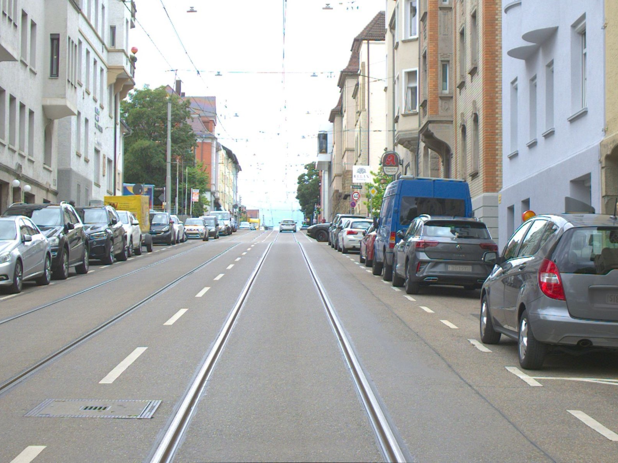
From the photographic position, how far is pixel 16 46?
38.5m

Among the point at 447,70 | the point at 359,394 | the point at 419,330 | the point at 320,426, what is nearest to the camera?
the point at 320,426

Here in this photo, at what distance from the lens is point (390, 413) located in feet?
33.0

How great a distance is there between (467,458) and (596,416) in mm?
2503

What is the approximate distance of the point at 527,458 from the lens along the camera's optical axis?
331 inches

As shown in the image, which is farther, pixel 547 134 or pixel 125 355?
pixel 547 134

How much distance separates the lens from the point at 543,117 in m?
31.9

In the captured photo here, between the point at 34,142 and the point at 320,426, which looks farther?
the point at 34,142

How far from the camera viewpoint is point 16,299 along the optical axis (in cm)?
2238

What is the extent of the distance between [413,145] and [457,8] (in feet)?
67.6

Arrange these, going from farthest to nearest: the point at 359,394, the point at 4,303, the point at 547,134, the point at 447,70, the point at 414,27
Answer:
the point at 414,27 → the point at 447,70 → the point at 547,134 → the point at 4,303 → the point at 359,394

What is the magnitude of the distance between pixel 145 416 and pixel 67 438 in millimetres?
1070

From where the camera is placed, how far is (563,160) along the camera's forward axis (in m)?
29.3

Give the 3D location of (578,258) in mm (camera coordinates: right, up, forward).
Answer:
(2589, -259, 12767)

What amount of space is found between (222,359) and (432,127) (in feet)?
145

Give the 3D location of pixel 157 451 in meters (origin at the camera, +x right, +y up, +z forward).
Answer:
(-0.96, -1.39, 8.42)

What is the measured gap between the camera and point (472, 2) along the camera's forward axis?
44.4m

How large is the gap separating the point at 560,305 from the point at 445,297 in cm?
1212

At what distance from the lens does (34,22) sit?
45.7 m

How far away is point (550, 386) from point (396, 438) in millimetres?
3545

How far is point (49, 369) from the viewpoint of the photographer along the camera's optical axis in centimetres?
1243

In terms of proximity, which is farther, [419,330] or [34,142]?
[34,142]

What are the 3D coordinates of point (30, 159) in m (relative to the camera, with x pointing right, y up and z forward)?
(-9.54, 2.44, 45.20)
